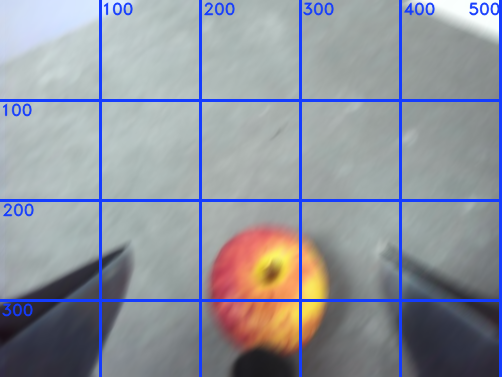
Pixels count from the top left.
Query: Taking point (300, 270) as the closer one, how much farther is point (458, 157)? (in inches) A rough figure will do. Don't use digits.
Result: four inches
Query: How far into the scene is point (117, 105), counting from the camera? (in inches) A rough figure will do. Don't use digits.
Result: fifteen inches
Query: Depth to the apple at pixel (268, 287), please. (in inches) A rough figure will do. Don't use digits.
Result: eight inches
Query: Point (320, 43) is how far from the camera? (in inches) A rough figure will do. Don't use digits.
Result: seventeen inches
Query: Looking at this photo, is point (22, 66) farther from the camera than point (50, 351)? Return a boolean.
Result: true
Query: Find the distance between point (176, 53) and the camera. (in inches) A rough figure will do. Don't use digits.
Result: seventeen inches
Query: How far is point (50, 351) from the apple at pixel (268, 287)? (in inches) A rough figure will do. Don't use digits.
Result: five inches
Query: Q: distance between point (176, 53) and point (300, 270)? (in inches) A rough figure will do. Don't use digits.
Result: thirteen inches
